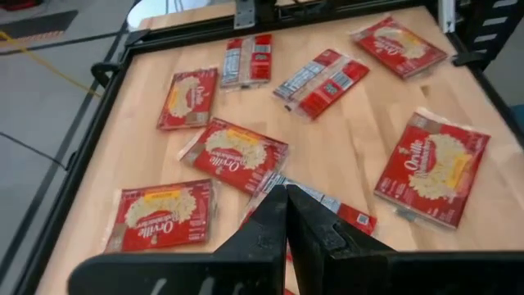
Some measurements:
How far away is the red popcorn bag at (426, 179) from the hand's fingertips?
About 33.5 cm.

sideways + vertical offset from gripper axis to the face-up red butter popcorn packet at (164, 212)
Left: 16.3 cm, down: 17.2 cm.

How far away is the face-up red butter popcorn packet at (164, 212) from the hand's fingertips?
About 34.5 cm.

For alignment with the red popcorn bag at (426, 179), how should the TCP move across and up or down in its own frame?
Right: 21.5 cm, down: 10.8 cm.

